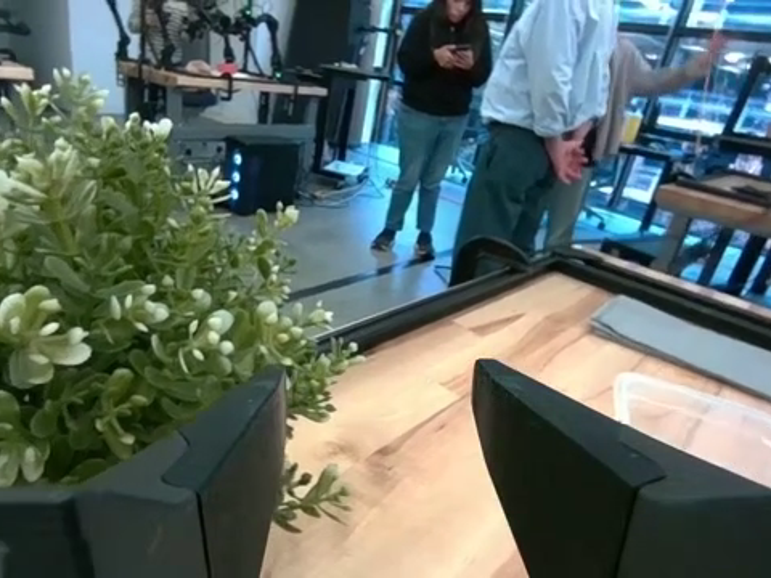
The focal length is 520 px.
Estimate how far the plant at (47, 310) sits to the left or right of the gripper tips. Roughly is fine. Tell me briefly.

Just about 62 mm left.

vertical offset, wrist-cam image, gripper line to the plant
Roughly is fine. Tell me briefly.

20 mm up in the wrist view.

